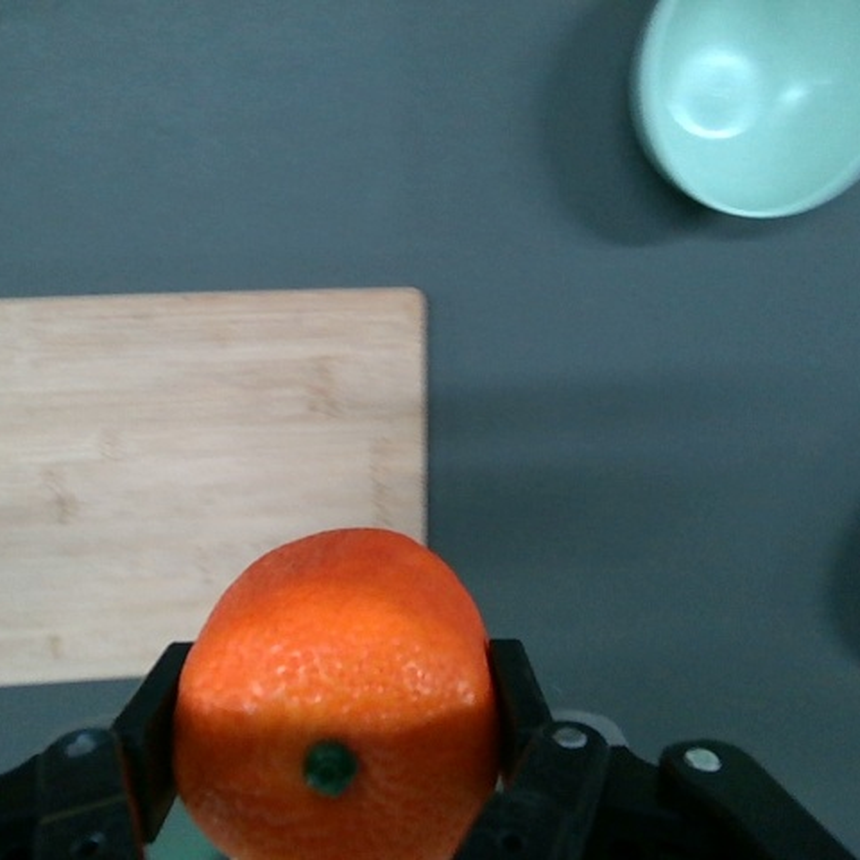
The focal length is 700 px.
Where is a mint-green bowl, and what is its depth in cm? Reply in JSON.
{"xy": [773, 101], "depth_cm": 37.2}
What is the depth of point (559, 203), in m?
0.39
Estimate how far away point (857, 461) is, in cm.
46.2
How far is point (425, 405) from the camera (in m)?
0.41
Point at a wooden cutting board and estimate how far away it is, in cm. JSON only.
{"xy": [117, 473], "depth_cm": 39.9}
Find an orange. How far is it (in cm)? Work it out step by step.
Position in the image: (337, 690)
Endpoints: (178, 694), (493, 694)
Apparent size = 493 − 178 = 315 px
Physical size ≈ 5.9 cm
Distance from the camera = focal length × physical size ÷ apparent size = 700 × 5.9 ÷ 315 = 13.1 cm
